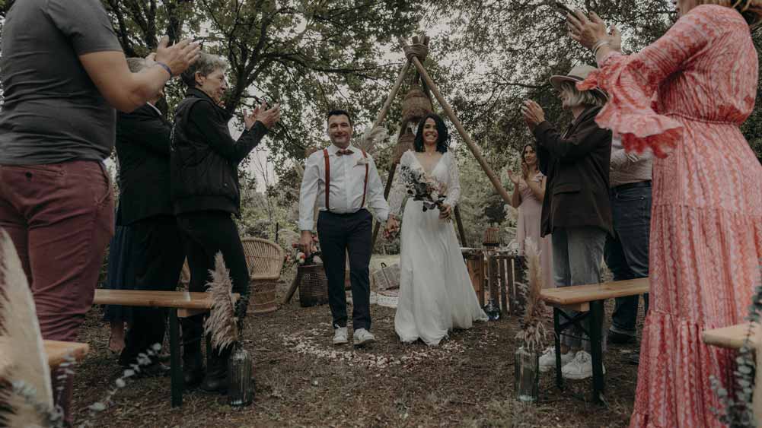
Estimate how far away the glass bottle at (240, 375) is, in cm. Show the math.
Edges: (240, 345), (240, 406)
Actual size ≈ 37.5 cm
Size in pixels = 406 − 345 = 61 px
Focal length ≈ 450 px
Distance from the camera = focal length × actual size ÷ size in pixels = 450 × 37.5 ÷ 61 = 276.6 cm
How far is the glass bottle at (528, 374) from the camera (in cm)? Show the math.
Edges: (525, 347), (524, 401)
Actual size ≈ 32.8 cm
Size in pixels = √((525 − 524)² + (401 − 347)²) = 54 px
Distance from the camera = focal length × actual size ÷ size in pixels = 450 × 32.8 ÷ 54 = 273.3 cm
